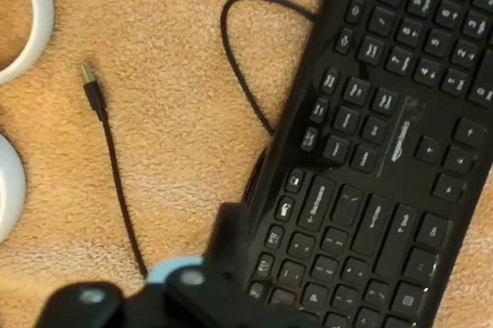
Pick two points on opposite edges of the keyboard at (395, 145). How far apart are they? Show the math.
True size ≈ 13.7 cm
Edges: (286, 104), (485, 179)
Size in the image = √((485 - 286)² + (179 - 104)²) = 213 px
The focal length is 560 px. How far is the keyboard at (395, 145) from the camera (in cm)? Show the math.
Distance from the camera = focal length · true size / size in the image = 560 · 13.7 / 213 = 36.0 cm
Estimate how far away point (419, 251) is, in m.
0.36
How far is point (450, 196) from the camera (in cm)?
36.1
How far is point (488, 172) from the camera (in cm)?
36.2
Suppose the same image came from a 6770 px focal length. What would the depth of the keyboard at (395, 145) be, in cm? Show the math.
Distance from the camera = focal length · true size / size in the image = 6770 · 13.7 / 213 = 435.4 cm
